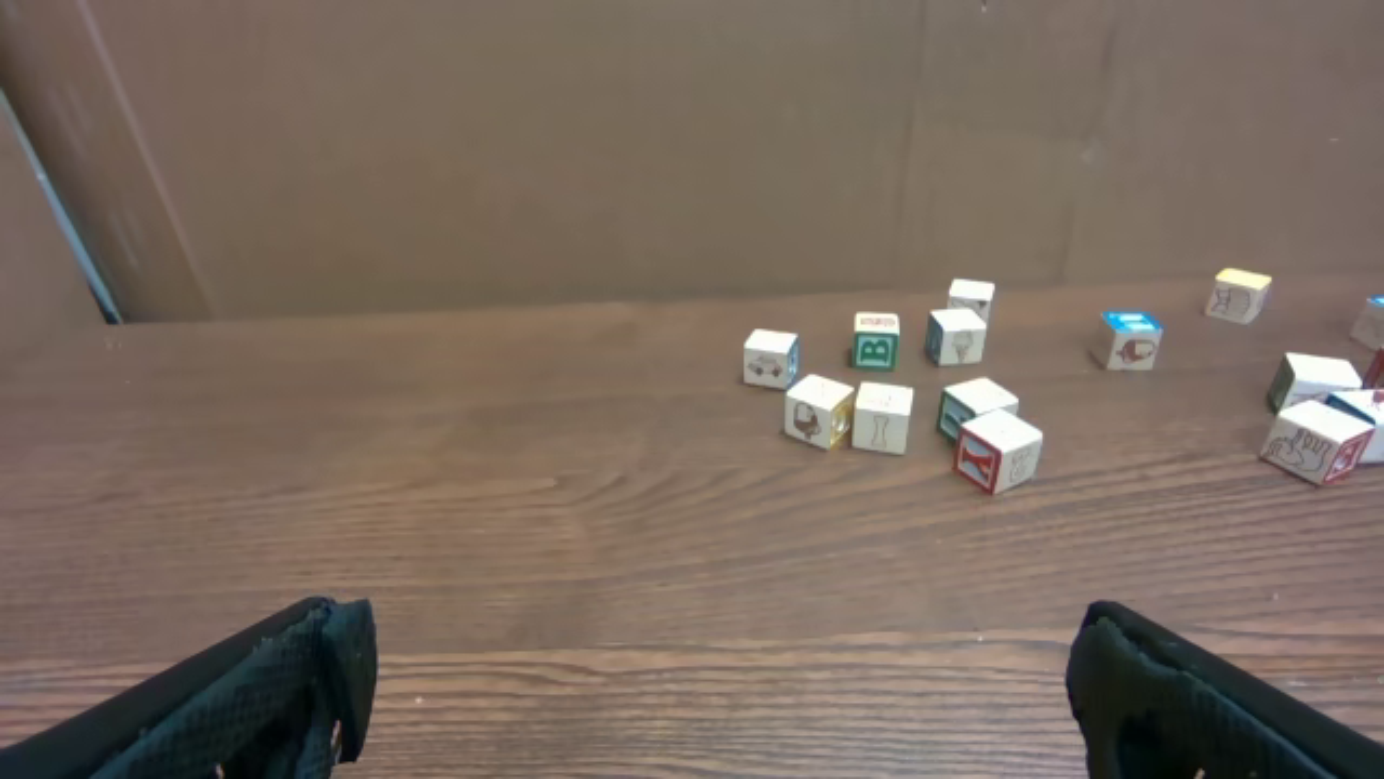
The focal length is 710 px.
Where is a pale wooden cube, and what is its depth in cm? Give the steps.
Position in the image: (1002, 442)
Edge pixels: (961, 430), (1032, 471)
Span in pixels = √((1032 - 961)² + (471 - 430)²) = 82 px
True span ≈ 4.2 cm
Distance = focal length × true span / span in pixels = 710 × 4.2 / 82 = 36.4 cm
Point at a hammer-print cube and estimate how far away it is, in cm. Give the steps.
Position in the image: (1127, 345)
Edge pixels: (1126, 312), (1126, 368)
Span in pixels = 368 - 312 = 56 px
True span ≈ 3.8 cm
Distance = focal length × true span / span in pixels = 710 × 3.8 / 56 = 48.2 cm
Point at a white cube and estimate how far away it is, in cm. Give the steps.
Position in the image: (1320, 436)
Edge pixels: (1299, 475), (1332, 409)
Span in pixels = √((1332 - 1299)² + (475 - 409)²) = 74 px
True span ≈ 3.7 cm
Distance = focal length × true span / span in pixels = 710 × 3.7 / 74 = 35.5 cm
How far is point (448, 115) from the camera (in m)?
0.530
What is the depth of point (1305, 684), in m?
0.266
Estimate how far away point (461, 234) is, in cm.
58.1
